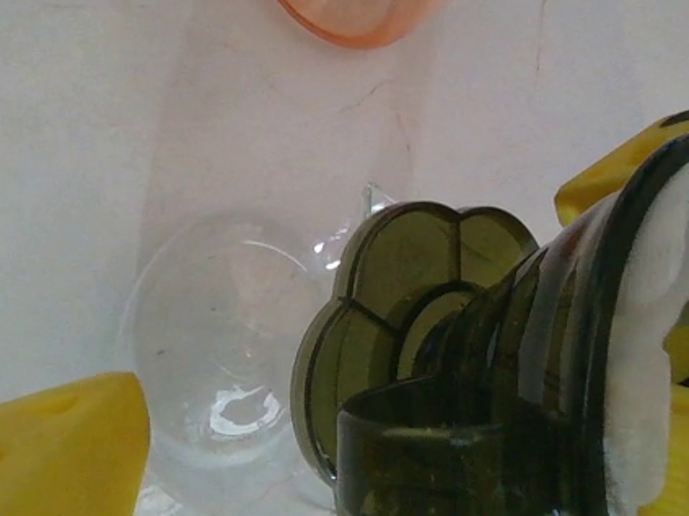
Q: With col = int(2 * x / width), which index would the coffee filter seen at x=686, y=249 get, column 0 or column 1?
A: Column 1.
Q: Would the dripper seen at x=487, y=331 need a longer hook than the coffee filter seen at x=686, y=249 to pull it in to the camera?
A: Yes.
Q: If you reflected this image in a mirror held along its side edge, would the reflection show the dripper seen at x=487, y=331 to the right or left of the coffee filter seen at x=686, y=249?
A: Right.
